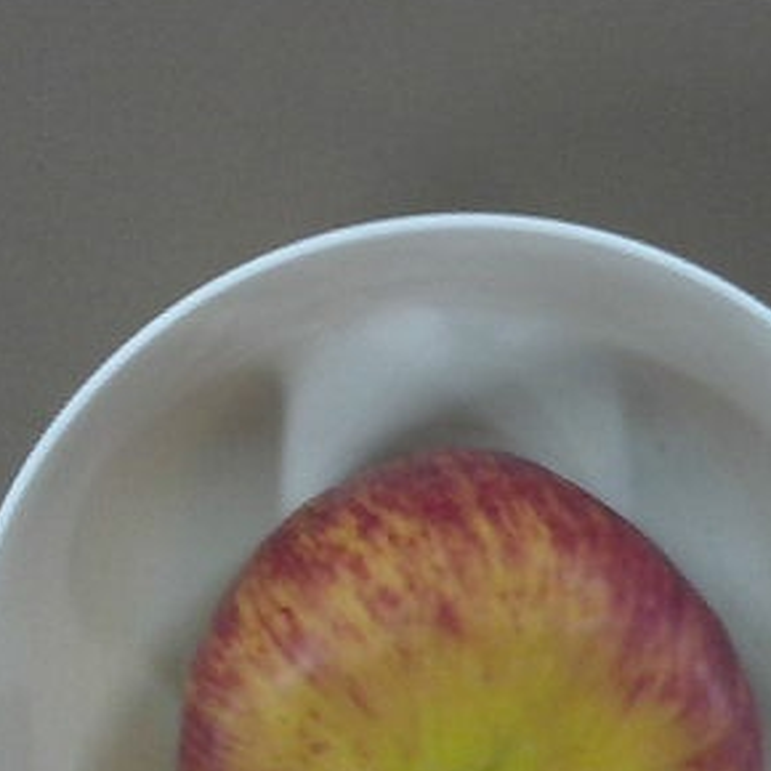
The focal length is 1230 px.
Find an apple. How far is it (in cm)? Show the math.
Position in the image: (458, 676)
Opposite edges: (192, 663), (740, 663)
Apparent span = 740 - 192 = 548 px
True span ≈ 6.4 cm
Depth = focal length * true span / apparent span = 1230 * 6.4 / 548 = 14.4 cm
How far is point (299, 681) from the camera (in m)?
0.135
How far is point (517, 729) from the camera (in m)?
0.132
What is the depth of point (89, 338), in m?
0.197
